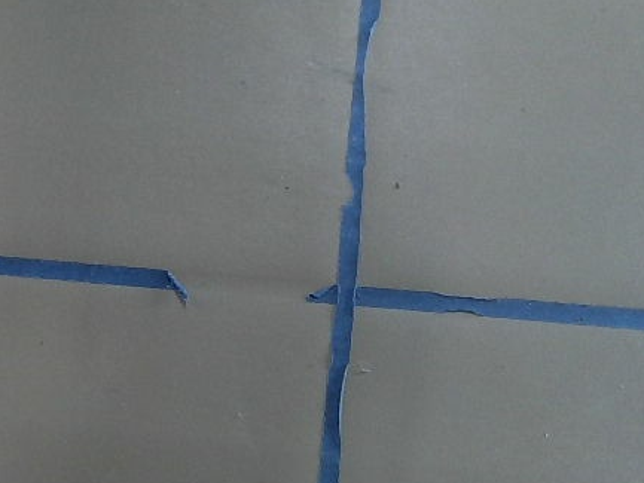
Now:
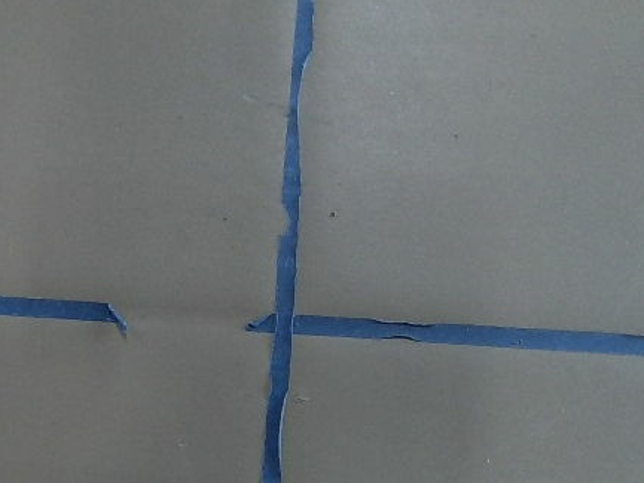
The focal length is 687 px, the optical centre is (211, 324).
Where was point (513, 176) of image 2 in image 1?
[579, 152]
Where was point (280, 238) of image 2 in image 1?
[343, 208]
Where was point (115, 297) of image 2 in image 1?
[174, 265]
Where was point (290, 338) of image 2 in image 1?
[352, 309]
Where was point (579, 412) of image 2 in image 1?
[637, 388]
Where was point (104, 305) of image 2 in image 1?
[164, 272]
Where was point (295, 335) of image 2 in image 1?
[357, 306]
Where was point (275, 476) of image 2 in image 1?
[335, 446]
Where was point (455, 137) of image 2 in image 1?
[522, 111]
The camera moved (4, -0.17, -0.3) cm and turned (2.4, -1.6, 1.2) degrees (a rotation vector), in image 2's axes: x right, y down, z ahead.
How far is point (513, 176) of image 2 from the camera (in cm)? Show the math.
In image 1: (579, 152)
Lens distortion: small
With the camera's turn undone = (579, 152) rotated by (-2.4, 1.6, -1.2) degrees = (597, 172)
Disparity in x = 597 - 513 = 84 px
Pixels from centre = 597 - 211 = 386 px
Depth = (focal length * move right - pixels from centre * move ahead) / disparity = (687 * 4 - 386 * (-0.3)) / 84 = (2748 - (-115.8)) / 84 = 2863.8 / 84 = 34.1 cm
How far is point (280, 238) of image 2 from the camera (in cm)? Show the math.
In image 1: (343, 208)
Lens distortion: small
With the camera's turn undone = (343, 208) rotated by (-2.4, 1.6, -1.2) degrees = (360, 234)
Disparity in x = 360 - 280 = 80 px
Pixels from centre = 360 - 211 = 149 px
Depth = (focal length * move right - pixels from centre * move ahead) / disparity = (687 * 4 - 149 * (-0.3)) / 80 = (2748 - (-44.7)) / 80 = 2792.7 / 80 = 34.9 cm
